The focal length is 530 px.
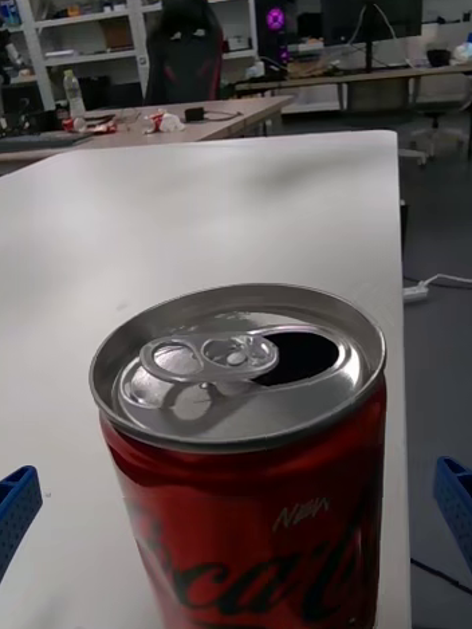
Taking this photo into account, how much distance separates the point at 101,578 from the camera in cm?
17.4

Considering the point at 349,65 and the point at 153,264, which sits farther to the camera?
the point at 349,65

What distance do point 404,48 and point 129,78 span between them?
174.59 inches

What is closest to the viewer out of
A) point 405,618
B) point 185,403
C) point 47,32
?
point 185,403

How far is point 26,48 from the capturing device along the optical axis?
22.196 ft

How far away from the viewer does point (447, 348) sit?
5.932 ft

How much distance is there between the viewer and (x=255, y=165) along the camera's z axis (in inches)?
27.77

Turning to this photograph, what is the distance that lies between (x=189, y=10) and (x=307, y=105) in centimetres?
369.0

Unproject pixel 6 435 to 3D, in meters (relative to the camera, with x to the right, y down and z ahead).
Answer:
(-0.109, 0.057, 0.249)

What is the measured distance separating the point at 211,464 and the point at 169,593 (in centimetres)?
3.7

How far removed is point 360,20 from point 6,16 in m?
5.243

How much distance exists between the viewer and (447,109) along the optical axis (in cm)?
387.1

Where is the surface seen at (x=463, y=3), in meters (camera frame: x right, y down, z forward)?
(2.225, -3.044, 5.178)

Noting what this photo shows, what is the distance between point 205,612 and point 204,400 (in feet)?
0.133

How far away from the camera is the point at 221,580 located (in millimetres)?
87

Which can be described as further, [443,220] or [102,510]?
[443,220]

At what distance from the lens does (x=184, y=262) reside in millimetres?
425

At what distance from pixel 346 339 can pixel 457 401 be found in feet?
5.279

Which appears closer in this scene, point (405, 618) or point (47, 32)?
point (405, 618)

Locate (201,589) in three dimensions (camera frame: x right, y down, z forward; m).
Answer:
(-0.006, 0.048, 0.090)

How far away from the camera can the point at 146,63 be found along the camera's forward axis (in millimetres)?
6513

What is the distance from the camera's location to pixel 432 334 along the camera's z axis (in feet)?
6.252

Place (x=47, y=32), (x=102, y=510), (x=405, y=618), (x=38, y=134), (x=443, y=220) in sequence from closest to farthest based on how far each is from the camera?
(x=405, y=618) → (x=102, y=510) → (x=38, y=134) → (x=443, y=220) → (x=47, y=32)
